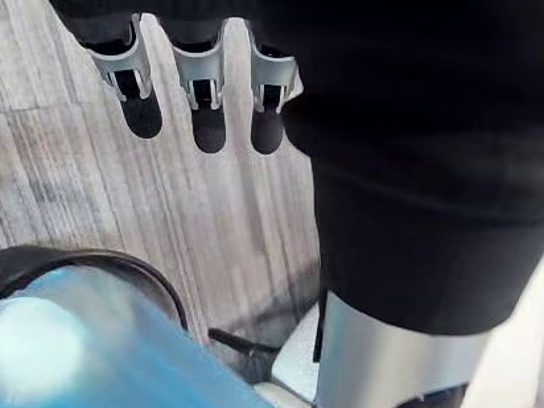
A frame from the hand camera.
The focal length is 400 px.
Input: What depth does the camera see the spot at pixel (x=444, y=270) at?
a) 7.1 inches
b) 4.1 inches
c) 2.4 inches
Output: c
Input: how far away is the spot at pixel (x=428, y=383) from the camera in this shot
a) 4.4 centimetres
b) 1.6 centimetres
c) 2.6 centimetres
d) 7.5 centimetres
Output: d
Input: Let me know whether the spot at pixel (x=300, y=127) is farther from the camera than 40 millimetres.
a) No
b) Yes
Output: b
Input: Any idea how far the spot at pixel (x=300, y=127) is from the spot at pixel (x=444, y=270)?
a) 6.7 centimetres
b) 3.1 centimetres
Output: b
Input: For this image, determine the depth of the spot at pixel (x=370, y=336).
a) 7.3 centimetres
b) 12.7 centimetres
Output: a
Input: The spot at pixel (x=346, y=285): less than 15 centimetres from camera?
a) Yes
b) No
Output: a
